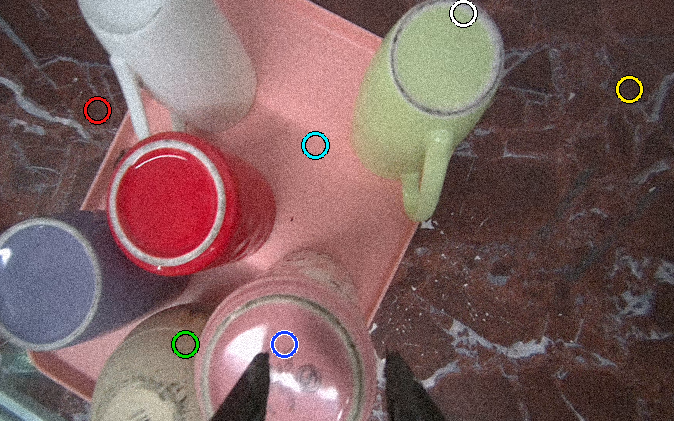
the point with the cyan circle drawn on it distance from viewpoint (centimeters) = 23.7
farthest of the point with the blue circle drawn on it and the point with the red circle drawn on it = point with the red circle drawn on it
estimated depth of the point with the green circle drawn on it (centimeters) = 15.5
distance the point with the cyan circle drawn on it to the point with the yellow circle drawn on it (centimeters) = 28.0
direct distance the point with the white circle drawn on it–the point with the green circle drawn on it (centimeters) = 23.3
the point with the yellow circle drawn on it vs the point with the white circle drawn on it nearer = point with the white circle drawn on it
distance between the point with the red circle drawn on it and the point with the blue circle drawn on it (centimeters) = 28.2
